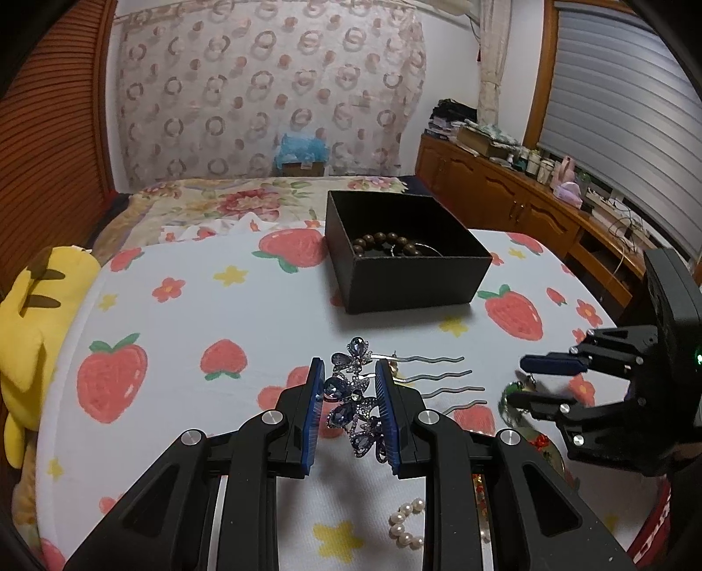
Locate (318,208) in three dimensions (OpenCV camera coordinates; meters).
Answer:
(-0.129, -0.357, 1.024)

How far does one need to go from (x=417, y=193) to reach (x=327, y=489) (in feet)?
4.442

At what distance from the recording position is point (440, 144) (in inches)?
68.91

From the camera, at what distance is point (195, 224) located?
822mm

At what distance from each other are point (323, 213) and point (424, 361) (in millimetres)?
910

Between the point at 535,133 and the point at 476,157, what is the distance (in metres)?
0.586

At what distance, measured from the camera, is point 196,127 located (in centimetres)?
138.1

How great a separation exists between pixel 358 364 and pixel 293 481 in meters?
0.079

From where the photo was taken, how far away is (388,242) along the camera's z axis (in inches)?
11.49

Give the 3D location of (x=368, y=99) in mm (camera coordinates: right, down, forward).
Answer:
(134, -1486, 1609)

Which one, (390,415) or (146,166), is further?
(146,166)

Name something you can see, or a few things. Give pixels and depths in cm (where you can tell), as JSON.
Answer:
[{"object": "yellow plush toy", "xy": [31, 316]}, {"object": "brown bead bracelet", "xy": [379, 241]}, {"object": "blue jewelled hair comb", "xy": [353, 395], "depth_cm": 12.1}, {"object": "black box", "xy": [407, 254]}, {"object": "strawberry-print cloth", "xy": [184, 307], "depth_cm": 20.5}]

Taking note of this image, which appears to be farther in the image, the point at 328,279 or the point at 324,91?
the point at 324,91

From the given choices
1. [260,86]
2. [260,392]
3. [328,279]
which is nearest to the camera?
[260,392]

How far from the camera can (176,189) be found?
38.67 inches

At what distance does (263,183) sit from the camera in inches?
45.11

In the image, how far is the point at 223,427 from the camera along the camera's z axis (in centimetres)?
14.1

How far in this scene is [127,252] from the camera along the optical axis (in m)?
0.251
